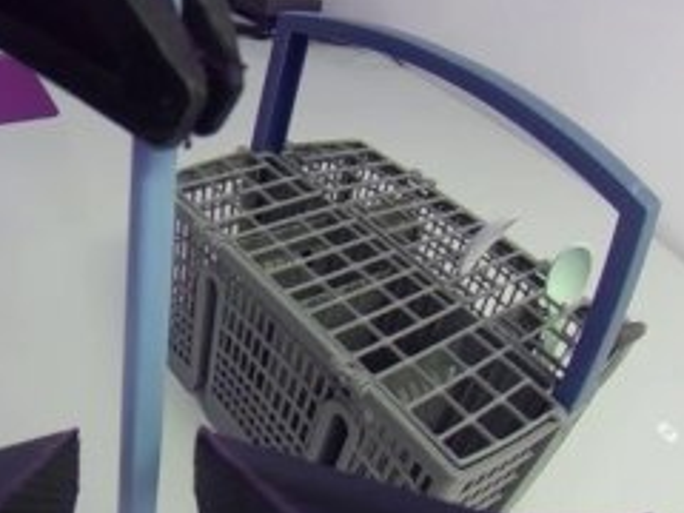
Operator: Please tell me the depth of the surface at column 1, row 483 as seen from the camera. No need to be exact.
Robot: Roughly 6 centimetres.
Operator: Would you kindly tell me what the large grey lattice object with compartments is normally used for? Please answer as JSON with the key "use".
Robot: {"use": "holding cutlery, typically while it is washed in a dishwasher"}
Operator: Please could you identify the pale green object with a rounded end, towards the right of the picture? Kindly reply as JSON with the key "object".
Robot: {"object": "spoon"}
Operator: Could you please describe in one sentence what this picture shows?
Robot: A robot's dark gripper holds a light blue stick-like object in front of a grey cutlery basket with a blue handle, which has a white utensil and a pale green one in it, on a white surface.
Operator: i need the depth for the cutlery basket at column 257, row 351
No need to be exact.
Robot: Roughly 30 centimetres.
